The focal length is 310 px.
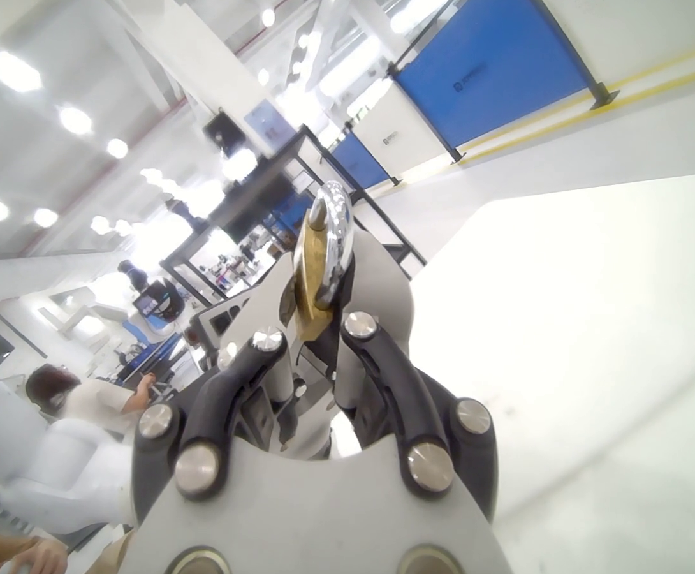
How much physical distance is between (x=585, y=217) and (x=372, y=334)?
0.50 metres

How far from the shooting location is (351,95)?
455.6cm

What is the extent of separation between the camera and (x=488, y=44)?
6.806 ft

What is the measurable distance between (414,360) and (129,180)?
17.422 ft

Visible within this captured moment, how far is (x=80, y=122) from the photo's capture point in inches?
117.22

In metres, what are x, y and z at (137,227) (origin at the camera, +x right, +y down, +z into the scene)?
(-3.687, -1.026, 4.985)

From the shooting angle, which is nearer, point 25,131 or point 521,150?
point 521,150

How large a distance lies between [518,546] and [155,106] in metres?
5.04

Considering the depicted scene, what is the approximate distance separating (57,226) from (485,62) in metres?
5.65

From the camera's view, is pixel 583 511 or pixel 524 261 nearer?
pixel 583 511

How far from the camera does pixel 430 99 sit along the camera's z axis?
2.85 m

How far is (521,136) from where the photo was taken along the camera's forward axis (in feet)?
7.99

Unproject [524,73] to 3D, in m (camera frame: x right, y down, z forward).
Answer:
(1.270, -1.520, 2.089)

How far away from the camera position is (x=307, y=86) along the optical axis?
15.239ft

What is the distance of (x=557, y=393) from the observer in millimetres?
303

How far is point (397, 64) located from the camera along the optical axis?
9.124 ft

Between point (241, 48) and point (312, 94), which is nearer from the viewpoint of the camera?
point (241, 48)

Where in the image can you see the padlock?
(317, 269)
